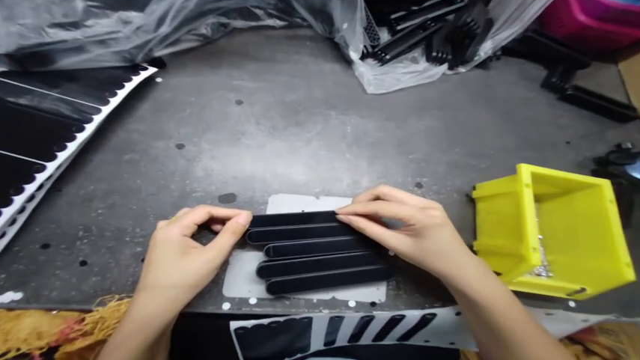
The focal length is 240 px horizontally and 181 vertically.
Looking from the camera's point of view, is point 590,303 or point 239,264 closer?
point 239,264

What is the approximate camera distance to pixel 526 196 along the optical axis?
272 mm

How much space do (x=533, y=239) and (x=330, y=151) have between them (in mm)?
251

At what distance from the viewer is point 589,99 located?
0.461 metres

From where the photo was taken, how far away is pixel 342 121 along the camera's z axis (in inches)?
13.94

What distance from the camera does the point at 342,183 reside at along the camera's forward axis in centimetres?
31.8

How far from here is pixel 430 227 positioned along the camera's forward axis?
0.689ft

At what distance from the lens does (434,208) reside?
0.216 m

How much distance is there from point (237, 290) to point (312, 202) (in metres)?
0.151

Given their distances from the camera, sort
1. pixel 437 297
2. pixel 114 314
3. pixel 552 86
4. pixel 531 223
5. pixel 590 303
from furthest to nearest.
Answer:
pixel 552 86 → pixel 590 303 → pixel 437 297 → pixel 531 223 → pixel 114 314

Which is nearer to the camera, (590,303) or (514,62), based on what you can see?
(590,303)

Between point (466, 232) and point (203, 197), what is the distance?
344 millimetres

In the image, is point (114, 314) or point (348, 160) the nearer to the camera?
point (114, 314)

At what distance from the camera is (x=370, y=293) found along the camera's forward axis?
0.905 ft

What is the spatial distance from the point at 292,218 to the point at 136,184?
0.192 m

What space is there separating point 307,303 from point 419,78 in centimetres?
45.8

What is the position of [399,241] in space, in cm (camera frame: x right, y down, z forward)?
(7.2, 7.4, 22.3)

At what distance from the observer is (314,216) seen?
295mm

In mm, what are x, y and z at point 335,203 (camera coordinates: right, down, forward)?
(19, 39, 306)

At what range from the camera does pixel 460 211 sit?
0.339 meters

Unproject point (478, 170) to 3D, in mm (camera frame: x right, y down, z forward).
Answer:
(233, -19, 372)

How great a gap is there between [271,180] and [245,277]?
0.149 m

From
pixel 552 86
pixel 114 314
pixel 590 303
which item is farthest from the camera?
pixel 552 86
